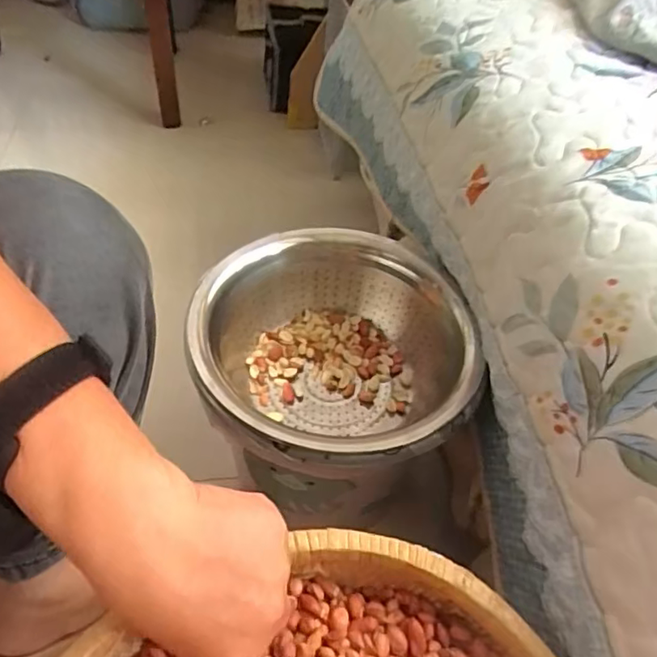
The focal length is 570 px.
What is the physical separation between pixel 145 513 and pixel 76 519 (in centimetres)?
2.8

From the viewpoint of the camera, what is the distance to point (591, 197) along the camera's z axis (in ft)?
1.300

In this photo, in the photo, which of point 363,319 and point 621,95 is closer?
point 621,95

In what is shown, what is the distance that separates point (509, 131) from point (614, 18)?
188 millimetres

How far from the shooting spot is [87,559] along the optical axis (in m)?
0.245

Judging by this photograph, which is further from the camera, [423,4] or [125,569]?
[423,4]

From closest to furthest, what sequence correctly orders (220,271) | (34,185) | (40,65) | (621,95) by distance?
(34,185) → (621,95) → (220,271) → (40,65)

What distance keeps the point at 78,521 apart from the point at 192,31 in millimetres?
1637

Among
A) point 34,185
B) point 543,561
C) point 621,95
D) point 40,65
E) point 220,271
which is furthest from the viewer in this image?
point 40,65

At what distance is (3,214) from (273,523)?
22.1 cm

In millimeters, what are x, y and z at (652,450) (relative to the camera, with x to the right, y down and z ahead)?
(171, 64, 301)

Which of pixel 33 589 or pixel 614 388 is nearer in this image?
pixel 614 388

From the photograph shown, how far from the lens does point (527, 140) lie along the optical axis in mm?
455

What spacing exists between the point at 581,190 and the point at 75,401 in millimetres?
354

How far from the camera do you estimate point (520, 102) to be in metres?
0.483

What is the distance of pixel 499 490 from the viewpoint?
0.472 meters

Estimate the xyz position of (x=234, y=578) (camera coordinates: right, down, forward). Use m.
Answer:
(-0.044, 0.116, 0.265)

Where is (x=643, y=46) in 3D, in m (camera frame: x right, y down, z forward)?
(0.282, -0.252, 0.509)

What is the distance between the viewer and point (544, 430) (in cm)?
38.3

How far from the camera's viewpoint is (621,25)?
0.525 meters

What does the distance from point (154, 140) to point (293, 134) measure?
299 mm

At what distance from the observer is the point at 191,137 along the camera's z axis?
1226 millimetres

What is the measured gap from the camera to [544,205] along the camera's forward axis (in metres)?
0.415
